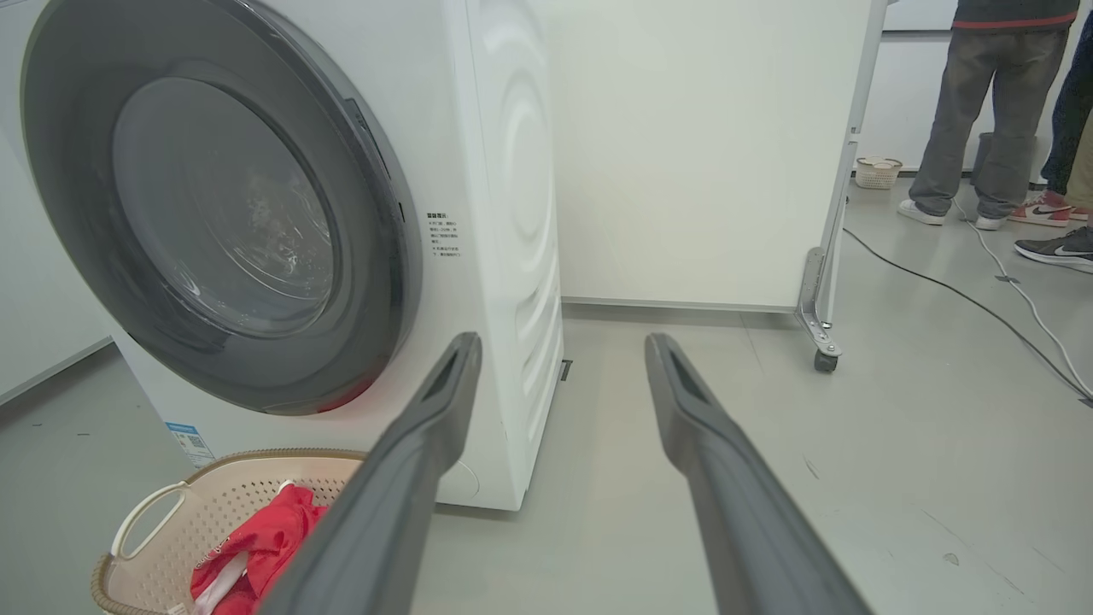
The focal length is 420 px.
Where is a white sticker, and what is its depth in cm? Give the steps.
Pixel: (446, 242)
Edge pixels: (442, 212), (446, 257)
Apparent size = √((446 - 442)² + (257 - 212)²) = 45 px
Real size ≈ 4.2 cm
Depth = focal length · real size / apparent size = 420 · 4.2 / 45 = 39.2 cm
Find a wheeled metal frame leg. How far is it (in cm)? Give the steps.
Pixel: (829, 351)
Edge pixels: (807, 261), (825, 371)
Apparent size = √((825 - 807)² + (371 - 261)²) = 111 px
Real size ≈ 23.2 cm
Depth = focal length · real size / apparent size = 420 · 23.2 / 111 = 87.8 cm
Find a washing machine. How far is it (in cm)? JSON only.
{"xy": [290, 163], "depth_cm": 38.9}
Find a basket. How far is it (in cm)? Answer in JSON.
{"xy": [142, 577], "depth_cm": 44.4}
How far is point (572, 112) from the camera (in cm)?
81.7
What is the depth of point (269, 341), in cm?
49.0
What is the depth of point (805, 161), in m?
0.767
